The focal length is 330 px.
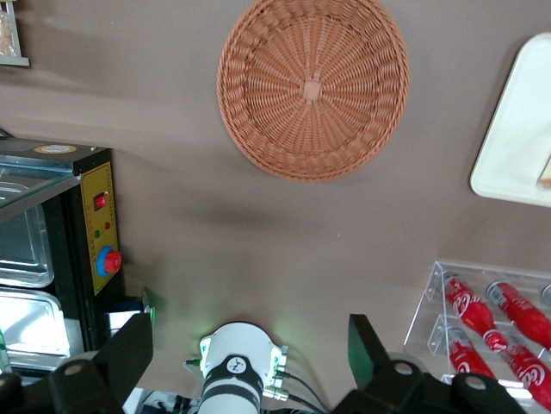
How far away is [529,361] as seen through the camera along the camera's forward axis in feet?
1.806

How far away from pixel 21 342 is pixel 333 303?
64.0 cm

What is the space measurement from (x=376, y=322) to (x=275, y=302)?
22.8 centimetres

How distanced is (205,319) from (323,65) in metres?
0.579

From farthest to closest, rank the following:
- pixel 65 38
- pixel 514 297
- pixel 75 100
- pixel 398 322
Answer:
pixel 398 322 → pixel 514 297 → pixel 75 100 → pixel 65 38

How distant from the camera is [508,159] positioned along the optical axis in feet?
1.938

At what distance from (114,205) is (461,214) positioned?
66.8cm

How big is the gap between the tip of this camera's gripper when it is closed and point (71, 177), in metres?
0.470

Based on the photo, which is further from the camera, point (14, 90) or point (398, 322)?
point (398, 322)

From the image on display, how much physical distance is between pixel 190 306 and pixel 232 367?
0.179 m

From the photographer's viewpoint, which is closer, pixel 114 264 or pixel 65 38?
pixel 65 38

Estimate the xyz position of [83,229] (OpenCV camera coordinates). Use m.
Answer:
(-0.325, 0.030, 0.554)

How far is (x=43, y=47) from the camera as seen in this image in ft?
1.839

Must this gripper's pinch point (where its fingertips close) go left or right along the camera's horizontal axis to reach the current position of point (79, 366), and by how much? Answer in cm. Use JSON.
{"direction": "left", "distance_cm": 5.1}

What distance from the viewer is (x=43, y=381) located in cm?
10.5

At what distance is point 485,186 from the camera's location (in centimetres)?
61.0

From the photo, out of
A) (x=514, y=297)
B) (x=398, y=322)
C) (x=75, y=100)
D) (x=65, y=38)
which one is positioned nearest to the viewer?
(x=65, y=38)

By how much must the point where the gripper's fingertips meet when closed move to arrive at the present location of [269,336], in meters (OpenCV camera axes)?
(-0.006, 0.237, 0.609)

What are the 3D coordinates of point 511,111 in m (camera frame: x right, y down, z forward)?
(0.396, -0.169, 0.561)

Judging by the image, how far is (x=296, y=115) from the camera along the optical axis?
56.8cm

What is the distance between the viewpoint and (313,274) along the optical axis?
0.700 m

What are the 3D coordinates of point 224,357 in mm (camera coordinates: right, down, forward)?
(-107, 290, 662)

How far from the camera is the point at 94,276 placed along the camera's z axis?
0.602 metres

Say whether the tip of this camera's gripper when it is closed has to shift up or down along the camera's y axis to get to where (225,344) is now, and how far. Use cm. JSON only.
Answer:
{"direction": "down", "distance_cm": 22.5}

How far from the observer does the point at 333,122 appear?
56.9 centimetres

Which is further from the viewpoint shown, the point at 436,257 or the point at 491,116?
the point at 436,257

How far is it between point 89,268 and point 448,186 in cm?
66.7
